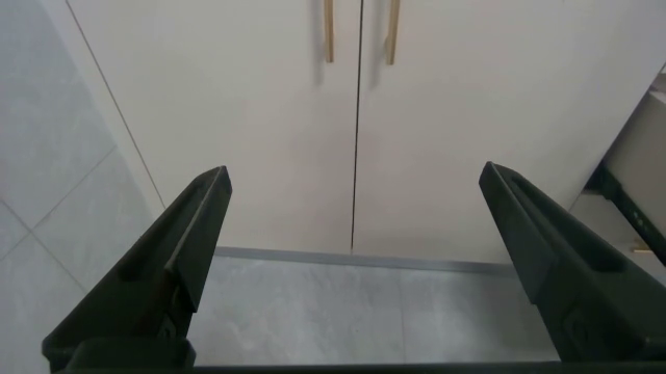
the cabinet doors at [364, 104] camera distance - 0.47 meters
camera depth of pixel [543, 349] - 0.67 meters
Distance (the cabinet doors at [364, 104], pixel [424, 339]) - 0.50 meters
depth at pixel [586, 138] - 0.48 meters
pixel [620, 122] z-depth - 0.46 meters
range to pixel [21, 201] - 0.43 meters
